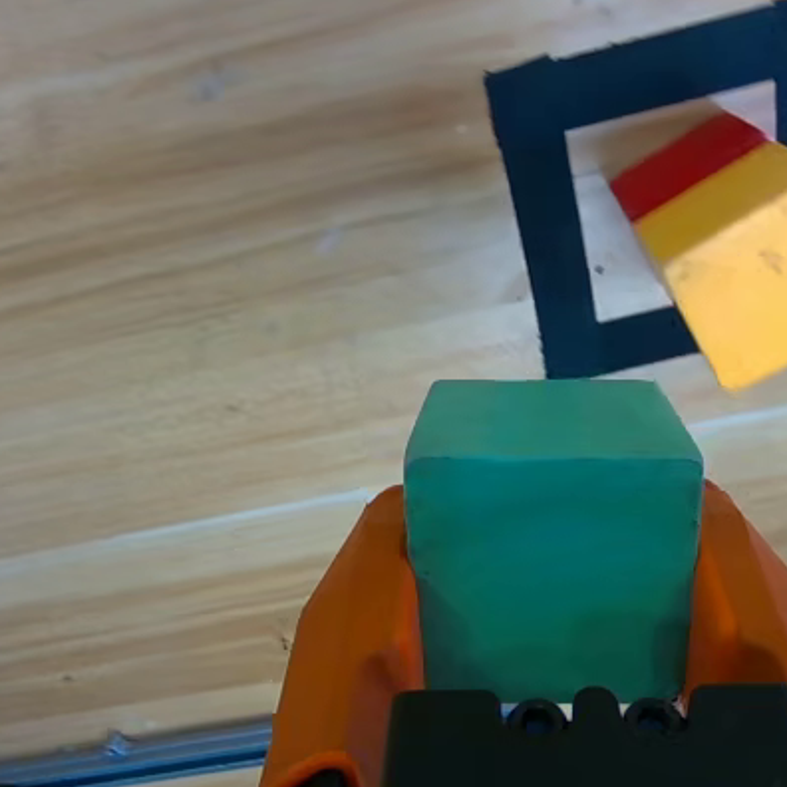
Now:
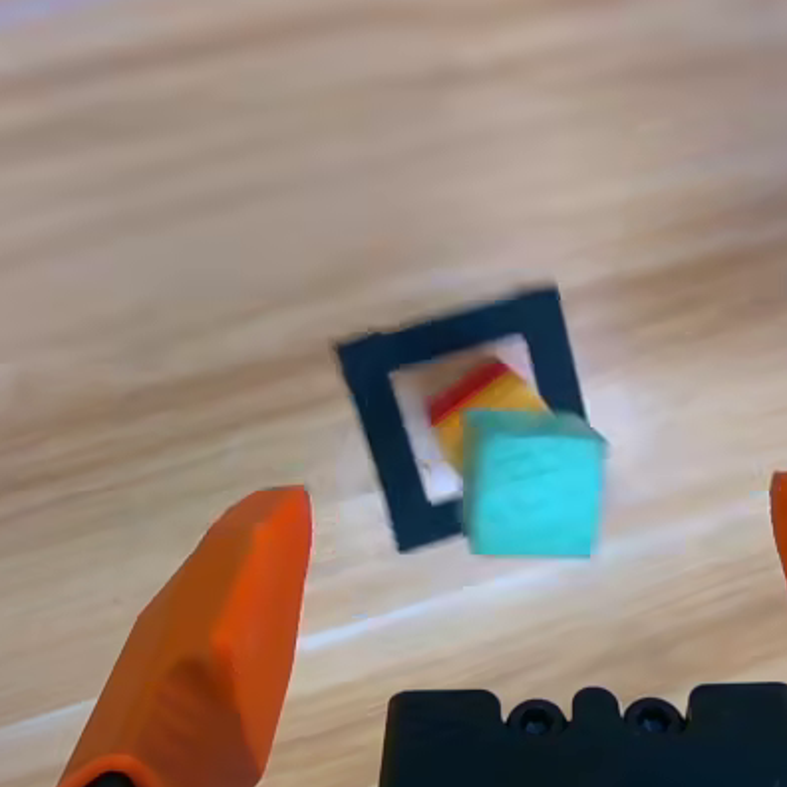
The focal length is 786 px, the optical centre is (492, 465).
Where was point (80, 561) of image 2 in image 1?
[142, 366]
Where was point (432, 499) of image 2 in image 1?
[601, 316]
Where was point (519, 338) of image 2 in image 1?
[768, 86]
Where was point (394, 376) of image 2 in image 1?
[574, 136]
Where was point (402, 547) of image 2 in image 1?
[551, 375]
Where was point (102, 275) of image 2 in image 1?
out of view
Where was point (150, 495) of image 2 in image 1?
[225, 287]
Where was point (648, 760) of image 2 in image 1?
on the gripper
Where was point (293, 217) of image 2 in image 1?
out of view
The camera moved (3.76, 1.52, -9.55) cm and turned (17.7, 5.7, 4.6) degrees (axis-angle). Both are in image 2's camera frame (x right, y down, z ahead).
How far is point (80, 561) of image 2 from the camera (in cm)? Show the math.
Match in image 1: (142, 366)
Lens distortion: small
With the camera's turn undone = (142, 366) rotated by (-17.7, -5.7, -4.6) degrees = (40, 646)
Shift in y = 646 - 561 = 85 px
Pixels from centre = 646 - 465 = 181 px
Depth = (focal length * move down - pixels from centre * move ahead) / shift = (786 * 1.52 - 181 * (-9.55)) / 85 = (1194.72 - (-1728.55)) / 85 = 2923.27 / 85 = 34.4 cm
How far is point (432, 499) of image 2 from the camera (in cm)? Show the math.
Match in image 1: (601, 316)
Lens distortion: small
With the camera's turn undone = (601, 316) rotated by (-17.7, -5.7, -4.6) degrees = (518, 556)
Shift in x = 518 - 432 = 86 px
Pixels from centre = 518 - 492 = 26 px
Depth = (focal length * move right - pixels from centre * move ahead) / shift = (786 * 3.76 - 26 * (-9.55)) / 86 = (2955.36 - (-248.3)) / 86 = 3203.66 / 86 = 37.3 cm
